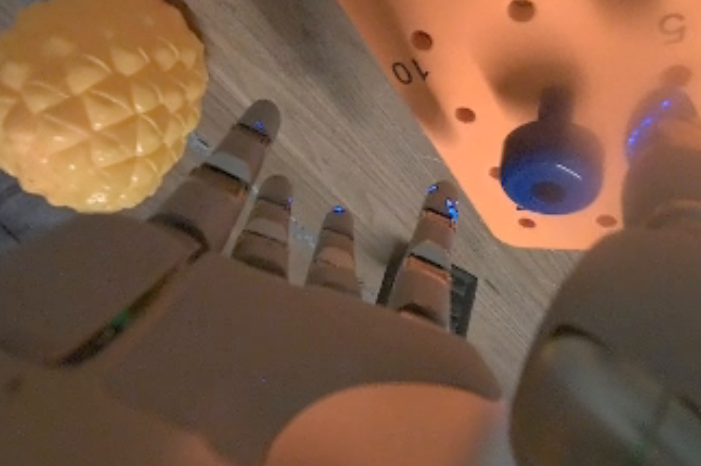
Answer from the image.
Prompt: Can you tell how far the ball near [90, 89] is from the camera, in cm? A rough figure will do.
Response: 18 centimetres

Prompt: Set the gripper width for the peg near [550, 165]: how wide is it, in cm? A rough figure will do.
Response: 3 centimetres

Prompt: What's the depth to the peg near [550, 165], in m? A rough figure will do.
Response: 0.15 metres

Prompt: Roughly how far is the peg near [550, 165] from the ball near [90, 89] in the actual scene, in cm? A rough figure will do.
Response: 16 centimetres

